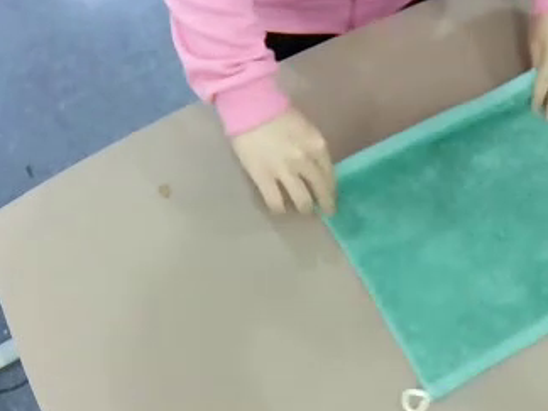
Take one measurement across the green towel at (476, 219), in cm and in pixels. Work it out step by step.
Actual span ≈ 30.4 cm
Edge pixels: (420, 124), (544, 334)
Apparent span = sqrt((544 - 420)^2 + (334 - 124)^2) = 244 px
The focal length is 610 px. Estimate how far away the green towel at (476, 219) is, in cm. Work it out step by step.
Distance = focal length * actual span / apparent span = 610 * 30.4 / 244 = 76.0 cm
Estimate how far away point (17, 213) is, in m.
0.74
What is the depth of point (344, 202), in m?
0.75
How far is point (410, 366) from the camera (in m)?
0.69
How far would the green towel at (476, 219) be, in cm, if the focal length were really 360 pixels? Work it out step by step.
Distance = focal length * actual span / apparent span = 360 * 30.4 / 244 = 44.9 cm
